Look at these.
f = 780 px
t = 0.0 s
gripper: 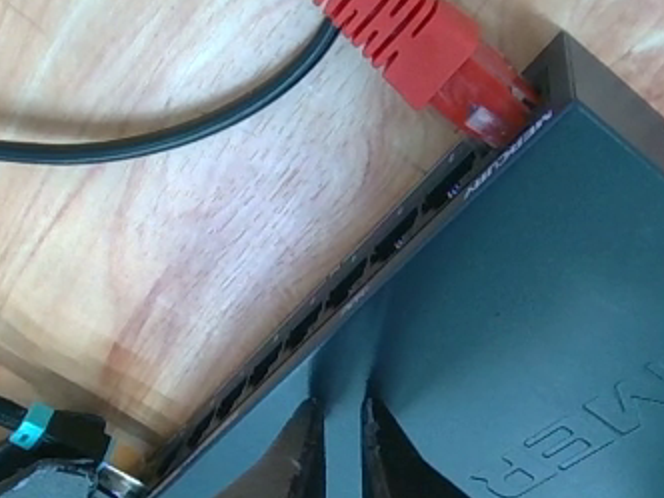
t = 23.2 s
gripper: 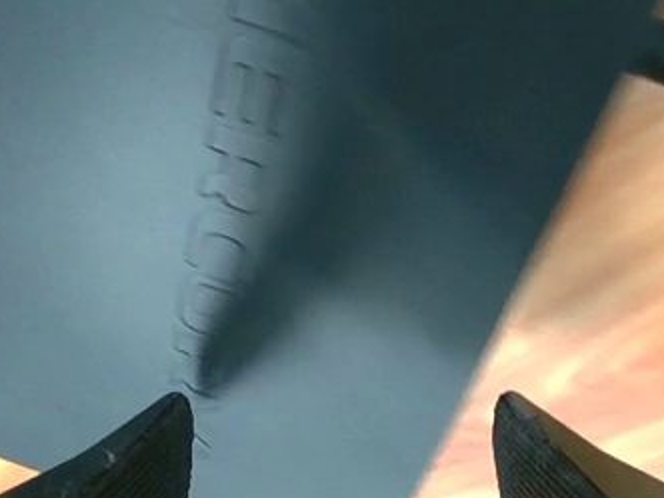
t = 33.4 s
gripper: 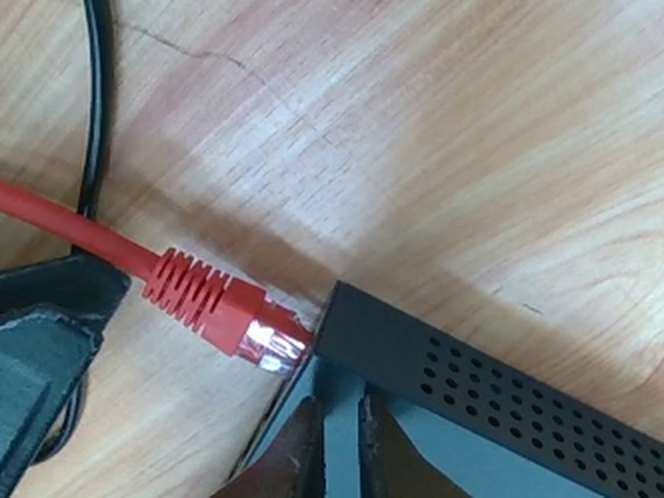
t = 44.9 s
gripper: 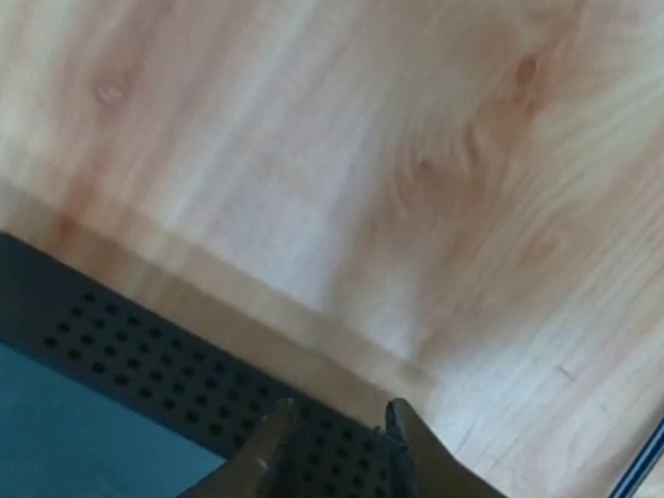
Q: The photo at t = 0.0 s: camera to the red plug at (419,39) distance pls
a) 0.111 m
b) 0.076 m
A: a
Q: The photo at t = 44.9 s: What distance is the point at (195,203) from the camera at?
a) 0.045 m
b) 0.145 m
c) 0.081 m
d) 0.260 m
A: b
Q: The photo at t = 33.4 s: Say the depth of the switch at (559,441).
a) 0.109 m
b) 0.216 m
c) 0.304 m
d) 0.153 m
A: d
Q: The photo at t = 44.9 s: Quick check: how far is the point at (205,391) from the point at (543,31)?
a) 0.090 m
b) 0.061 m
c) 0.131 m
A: a
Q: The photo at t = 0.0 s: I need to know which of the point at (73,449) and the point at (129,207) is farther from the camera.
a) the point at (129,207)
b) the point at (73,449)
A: b
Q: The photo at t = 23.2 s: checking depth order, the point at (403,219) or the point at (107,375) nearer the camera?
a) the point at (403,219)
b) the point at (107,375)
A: a
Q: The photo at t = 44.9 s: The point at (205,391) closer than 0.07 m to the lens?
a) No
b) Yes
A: a
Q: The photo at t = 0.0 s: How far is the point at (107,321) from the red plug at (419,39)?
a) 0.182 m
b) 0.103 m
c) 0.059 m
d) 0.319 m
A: b
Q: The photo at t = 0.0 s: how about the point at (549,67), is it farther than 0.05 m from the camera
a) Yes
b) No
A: a
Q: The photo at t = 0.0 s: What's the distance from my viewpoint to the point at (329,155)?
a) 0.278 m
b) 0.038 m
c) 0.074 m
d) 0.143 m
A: d
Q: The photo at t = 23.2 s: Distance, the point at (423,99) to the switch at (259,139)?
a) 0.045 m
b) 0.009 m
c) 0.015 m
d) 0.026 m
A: d
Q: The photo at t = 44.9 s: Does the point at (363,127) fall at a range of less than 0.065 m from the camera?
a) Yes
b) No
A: b
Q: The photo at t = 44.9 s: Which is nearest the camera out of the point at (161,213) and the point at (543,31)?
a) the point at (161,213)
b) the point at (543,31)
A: b
